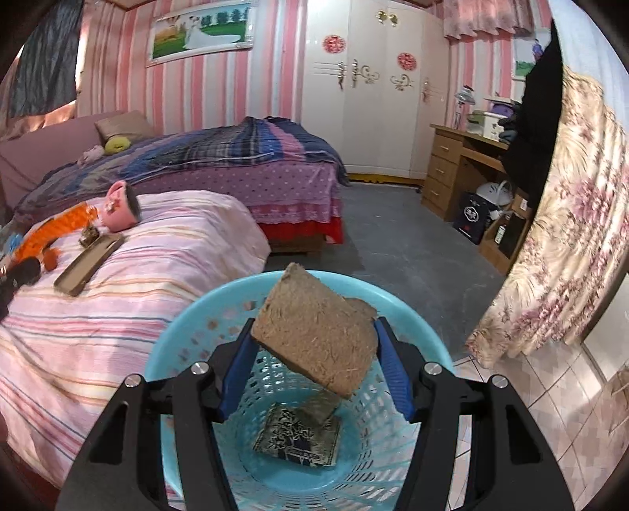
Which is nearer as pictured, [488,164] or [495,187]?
[488,164]

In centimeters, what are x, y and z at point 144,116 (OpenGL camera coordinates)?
(-206.8, 172.1, -202.1)

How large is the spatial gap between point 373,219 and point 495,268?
887mm

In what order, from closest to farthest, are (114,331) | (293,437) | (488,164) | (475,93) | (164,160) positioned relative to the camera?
(114,331) < (293,437) < (164,160) < (488,164) < (475,93)

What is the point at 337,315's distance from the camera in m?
0.11

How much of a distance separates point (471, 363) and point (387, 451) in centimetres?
71.1

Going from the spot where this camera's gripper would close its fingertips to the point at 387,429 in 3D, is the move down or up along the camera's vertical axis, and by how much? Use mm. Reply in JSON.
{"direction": "down", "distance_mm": 159}

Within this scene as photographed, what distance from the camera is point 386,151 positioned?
2.24m

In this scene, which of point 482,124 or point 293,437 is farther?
point 482,124

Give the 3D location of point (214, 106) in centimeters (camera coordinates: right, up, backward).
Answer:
(-114.4, 172.9, -220.5)

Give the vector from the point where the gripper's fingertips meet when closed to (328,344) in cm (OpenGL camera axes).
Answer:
(0.5, -0.3, 2.4)

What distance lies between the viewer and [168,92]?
1951 millimetres

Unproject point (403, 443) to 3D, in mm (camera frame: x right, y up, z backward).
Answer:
(82, -173, -165)

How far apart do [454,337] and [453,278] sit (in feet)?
1.34

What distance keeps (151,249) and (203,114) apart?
275.8cm

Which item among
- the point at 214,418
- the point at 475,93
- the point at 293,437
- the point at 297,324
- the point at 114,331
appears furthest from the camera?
the point at 475,93

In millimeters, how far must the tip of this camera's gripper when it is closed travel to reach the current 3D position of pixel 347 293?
130

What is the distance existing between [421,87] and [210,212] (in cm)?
255.6

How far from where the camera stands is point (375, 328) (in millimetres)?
113

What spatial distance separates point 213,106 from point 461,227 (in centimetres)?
277.9

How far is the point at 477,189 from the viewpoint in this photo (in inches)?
61.79

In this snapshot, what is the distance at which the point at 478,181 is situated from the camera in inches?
60.30

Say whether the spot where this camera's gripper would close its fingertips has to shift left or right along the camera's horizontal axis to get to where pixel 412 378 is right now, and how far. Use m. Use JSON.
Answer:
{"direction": "right", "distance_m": 0.033}

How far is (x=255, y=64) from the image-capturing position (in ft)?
6.60

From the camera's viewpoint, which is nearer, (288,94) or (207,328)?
(207,328)

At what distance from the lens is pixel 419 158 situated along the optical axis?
228.9 cm

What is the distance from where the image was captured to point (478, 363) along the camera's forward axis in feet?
2.05
